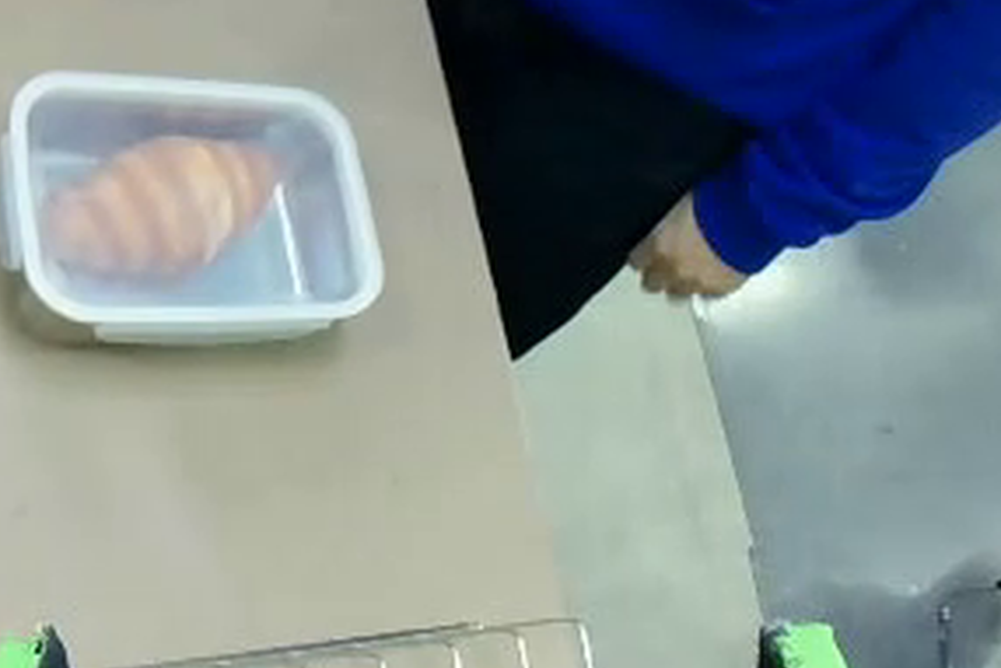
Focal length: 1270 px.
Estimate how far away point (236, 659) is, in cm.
59.8
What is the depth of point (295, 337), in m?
0.687
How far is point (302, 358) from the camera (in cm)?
68.4
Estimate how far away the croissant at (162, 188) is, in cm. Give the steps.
Actual size: about 7.2 cm
Edges: (162, 138), (162, 278)
Apparent size = 278 - 138 = 140 px
Depth = focal length * actual size / apparent size = 1270 * 7.2 / 140 = 65.3 cm
